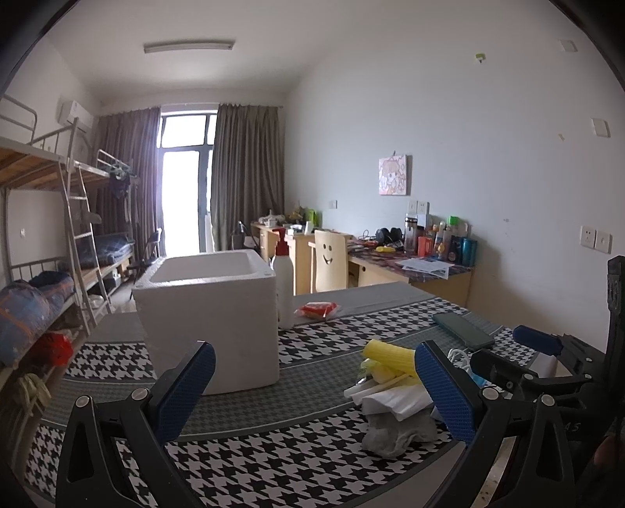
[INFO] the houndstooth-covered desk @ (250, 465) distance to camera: 17.8cm
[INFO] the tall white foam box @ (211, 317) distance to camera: 24.9cm
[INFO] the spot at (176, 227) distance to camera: 333.1cm
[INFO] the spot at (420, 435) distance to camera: 19.9cm
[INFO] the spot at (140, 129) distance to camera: 248.3cm
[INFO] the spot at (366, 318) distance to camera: 52.8cm
